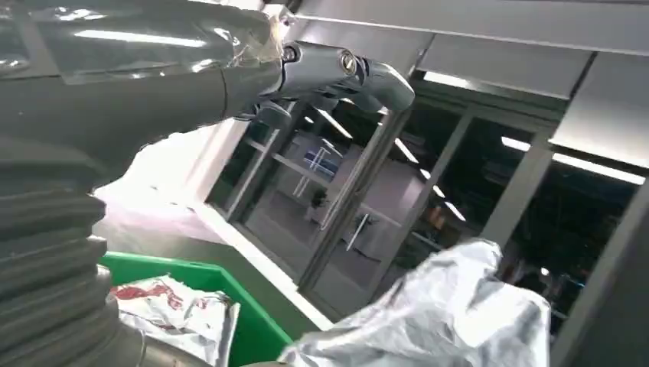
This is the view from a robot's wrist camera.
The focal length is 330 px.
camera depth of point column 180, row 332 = 29.4 cm
